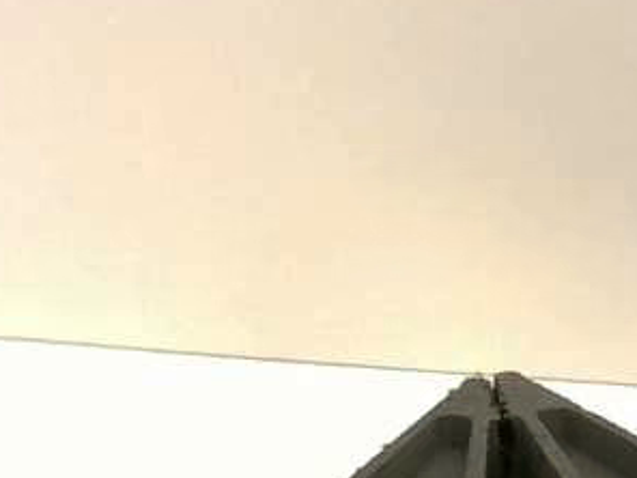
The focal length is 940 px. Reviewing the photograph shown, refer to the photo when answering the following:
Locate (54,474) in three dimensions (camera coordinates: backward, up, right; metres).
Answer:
(-0.637, -0.156, -0.171)

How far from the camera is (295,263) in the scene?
70.5 cm

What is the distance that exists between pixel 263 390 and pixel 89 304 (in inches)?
5.73

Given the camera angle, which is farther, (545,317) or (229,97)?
(545,317)

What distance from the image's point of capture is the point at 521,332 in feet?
2.438

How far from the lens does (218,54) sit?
0.616m

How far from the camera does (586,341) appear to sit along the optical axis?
0.749 meters

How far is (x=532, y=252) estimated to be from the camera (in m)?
0.701

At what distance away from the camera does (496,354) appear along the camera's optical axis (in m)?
0.756

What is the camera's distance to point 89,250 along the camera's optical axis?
0.698 metres

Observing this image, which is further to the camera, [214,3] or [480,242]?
[480,242]

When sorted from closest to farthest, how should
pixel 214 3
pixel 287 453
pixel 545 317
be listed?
1. pixel 214 3
2. pixel 287 453
3. pixel 545 317

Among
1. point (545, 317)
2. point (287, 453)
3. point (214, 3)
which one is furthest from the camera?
point (545, 317)

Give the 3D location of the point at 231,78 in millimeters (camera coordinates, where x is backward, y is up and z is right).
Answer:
(-625, 105, -55)

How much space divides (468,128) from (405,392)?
22.5 cm

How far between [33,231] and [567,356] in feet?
1.392

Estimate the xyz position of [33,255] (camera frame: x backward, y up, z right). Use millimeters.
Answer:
(-702, -12, -202)

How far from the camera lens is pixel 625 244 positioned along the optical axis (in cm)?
69.6

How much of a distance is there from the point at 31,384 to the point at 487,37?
1.345ft

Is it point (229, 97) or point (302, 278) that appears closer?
point (229, 97)

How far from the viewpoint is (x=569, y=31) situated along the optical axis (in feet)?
1.982

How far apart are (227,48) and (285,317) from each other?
22.2 centimetres

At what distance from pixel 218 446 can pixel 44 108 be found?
259 mm
